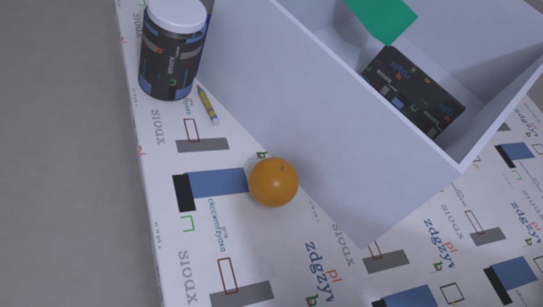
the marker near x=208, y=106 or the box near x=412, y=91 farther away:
the box
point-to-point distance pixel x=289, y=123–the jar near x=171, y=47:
19.8 cm
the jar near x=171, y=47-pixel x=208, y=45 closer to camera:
the jar near x=171, y=47
